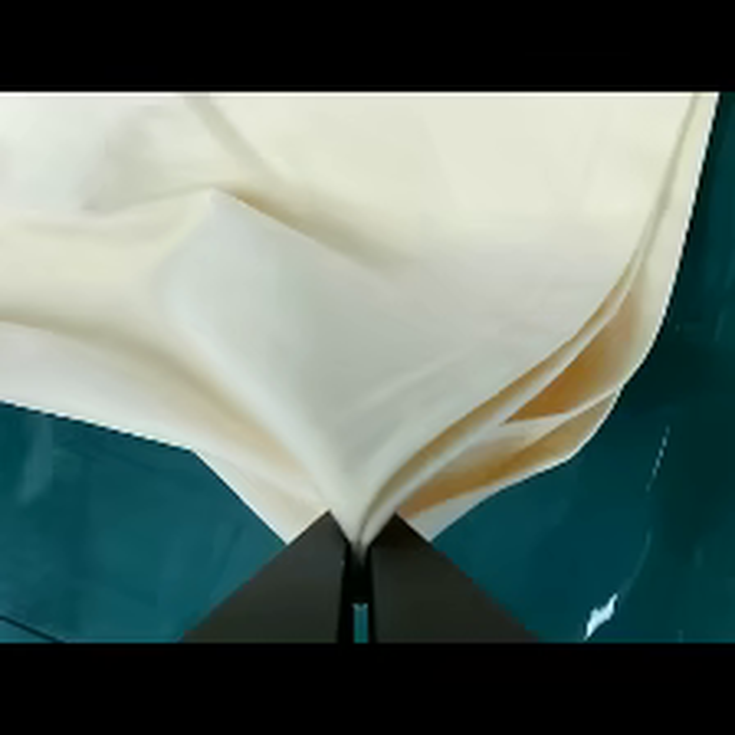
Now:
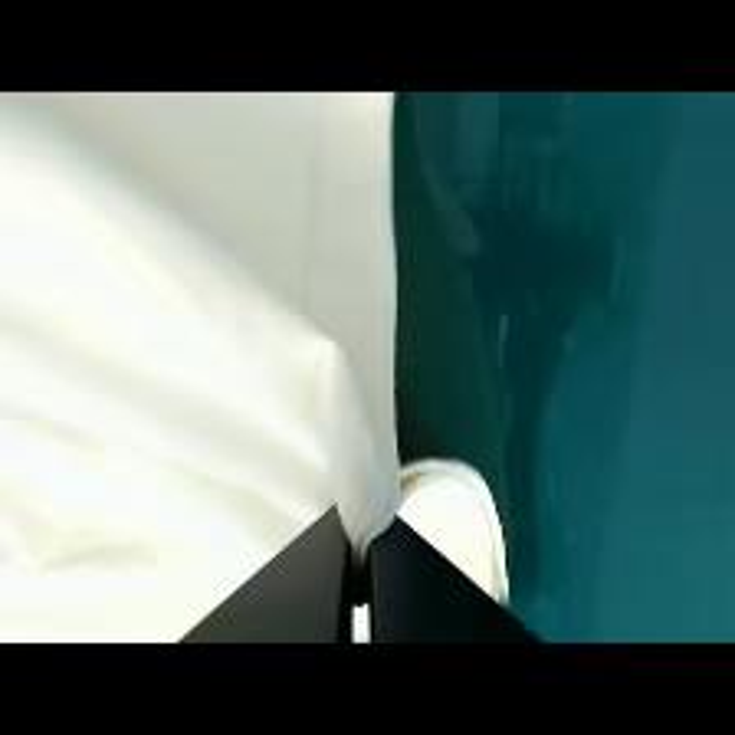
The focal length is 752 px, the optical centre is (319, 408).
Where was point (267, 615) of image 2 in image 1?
on the gripper
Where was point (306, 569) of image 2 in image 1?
on the gripper
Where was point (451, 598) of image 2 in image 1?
on the gripper
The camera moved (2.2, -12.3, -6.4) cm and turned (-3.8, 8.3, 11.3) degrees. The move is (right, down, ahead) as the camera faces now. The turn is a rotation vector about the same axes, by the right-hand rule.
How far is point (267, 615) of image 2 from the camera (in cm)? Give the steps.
Same point in image 1: it moves with the camera, so can't triangulate
Depth ≈ 11.1 cm
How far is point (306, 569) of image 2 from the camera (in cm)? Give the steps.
Same point in image 1: it moves with the camera, so can't triangulate
Depth ≈ 12.8 cm
